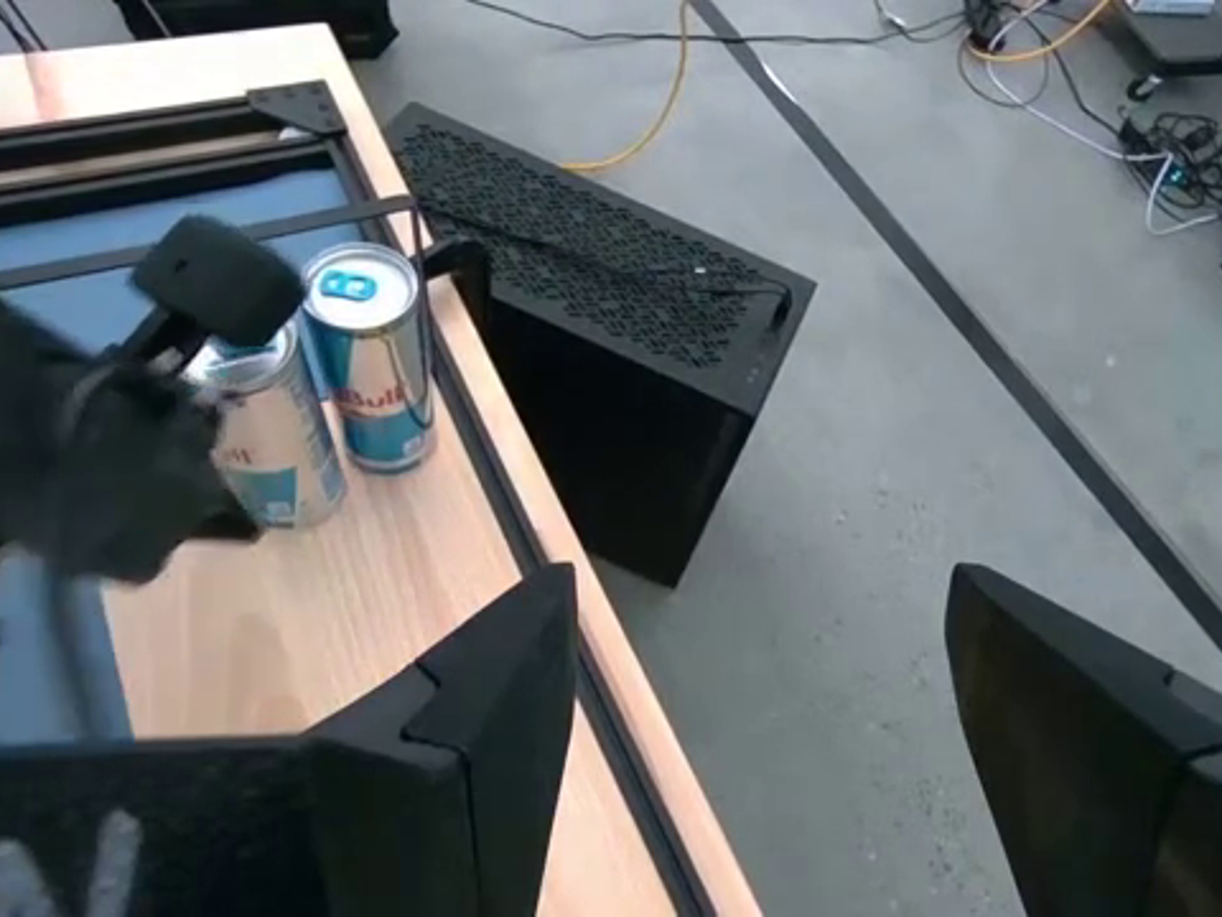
- Work out how far the black box at (637, 322) is from the camera's viewpoint.
- 985 mm
- How much is the width of the can at (365, 291)?
- 52 mm
- From where this photo was taken, how far away is the can at (365, 291)?
- 377 mm
